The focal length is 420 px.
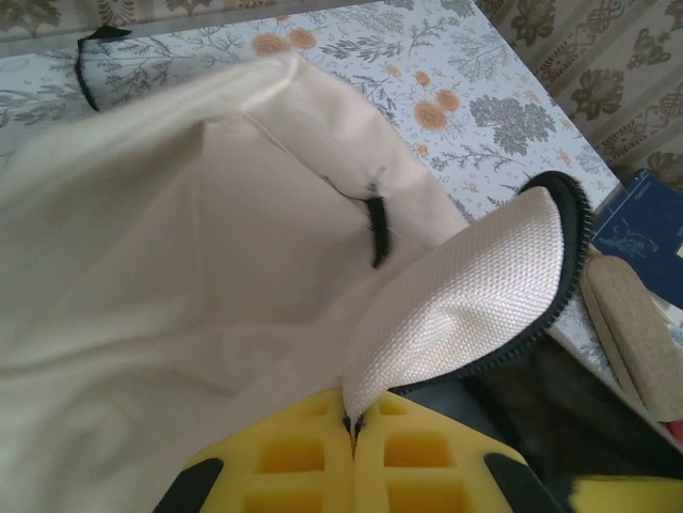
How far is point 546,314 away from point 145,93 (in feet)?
1.220

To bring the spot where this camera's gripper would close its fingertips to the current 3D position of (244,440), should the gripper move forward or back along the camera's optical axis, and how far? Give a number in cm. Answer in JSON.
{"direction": "back", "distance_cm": 2.4}

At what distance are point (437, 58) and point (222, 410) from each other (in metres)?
0.462

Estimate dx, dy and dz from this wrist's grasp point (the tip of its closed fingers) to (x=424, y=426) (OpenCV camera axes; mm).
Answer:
(12, -5, -21)

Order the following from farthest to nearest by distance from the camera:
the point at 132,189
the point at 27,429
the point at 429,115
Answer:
the point at 429,115, the point at 132,189, the point at 27,429

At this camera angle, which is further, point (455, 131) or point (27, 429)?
point (455, 131)

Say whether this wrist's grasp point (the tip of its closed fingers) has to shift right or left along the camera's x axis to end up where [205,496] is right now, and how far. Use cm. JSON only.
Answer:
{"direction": "left", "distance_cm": 2.1}

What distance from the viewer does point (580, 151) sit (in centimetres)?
52.5

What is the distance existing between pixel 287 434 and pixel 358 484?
0.018 metres

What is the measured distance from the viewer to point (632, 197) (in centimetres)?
50.2

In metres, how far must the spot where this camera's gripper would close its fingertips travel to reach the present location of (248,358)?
0.176

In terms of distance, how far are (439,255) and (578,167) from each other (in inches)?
20.04

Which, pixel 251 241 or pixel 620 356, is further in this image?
pixel 620 356

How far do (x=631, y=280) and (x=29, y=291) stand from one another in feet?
1.652

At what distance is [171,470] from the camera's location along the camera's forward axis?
0.228 m

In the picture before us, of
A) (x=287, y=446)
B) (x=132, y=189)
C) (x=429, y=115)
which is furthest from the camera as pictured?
(x=429, y=115)

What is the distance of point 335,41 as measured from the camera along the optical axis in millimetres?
457

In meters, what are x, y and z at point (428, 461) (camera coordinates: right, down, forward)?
(0.015, 0.036, 0.073)

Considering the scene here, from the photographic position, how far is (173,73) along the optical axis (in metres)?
0.369

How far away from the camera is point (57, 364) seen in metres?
0.238

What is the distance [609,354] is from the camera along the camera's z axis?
0.395 m

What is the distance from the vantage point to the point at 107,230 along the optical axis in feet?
0.917

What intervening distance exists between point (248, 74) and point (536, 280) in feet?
0.972

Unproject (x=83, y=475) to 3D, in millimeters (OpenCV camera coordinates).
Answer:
(-144, 120, 227)

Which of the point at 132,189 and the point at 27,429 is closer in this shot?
the point at 27,429

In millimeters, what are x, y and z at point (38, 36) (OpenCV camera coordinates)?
(-258, -186, 348)

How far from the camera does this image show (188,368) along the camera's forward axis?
0.254 meters
